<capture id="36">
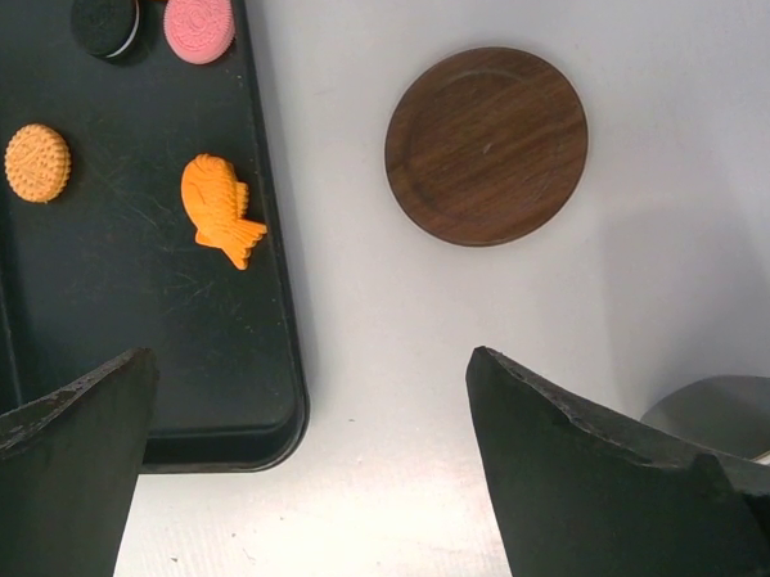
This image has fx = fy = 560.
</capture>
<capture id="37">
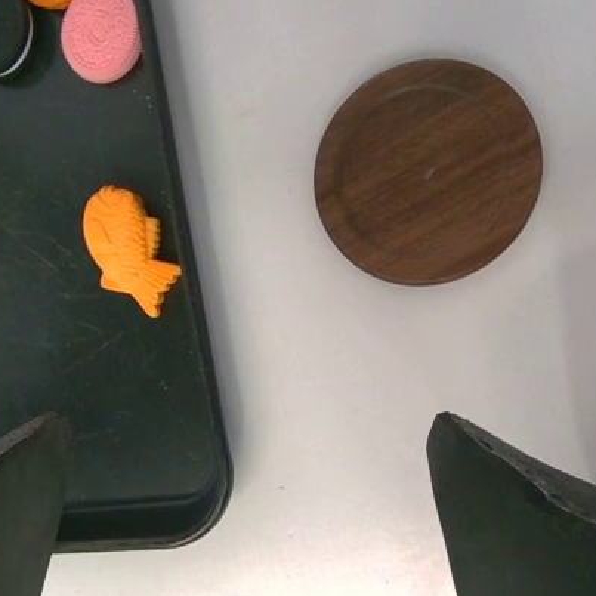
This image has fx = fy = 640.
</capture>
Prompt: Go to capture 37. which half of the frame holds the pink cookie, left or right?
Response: left

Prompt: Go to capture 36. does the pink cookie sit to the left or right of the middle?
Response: left

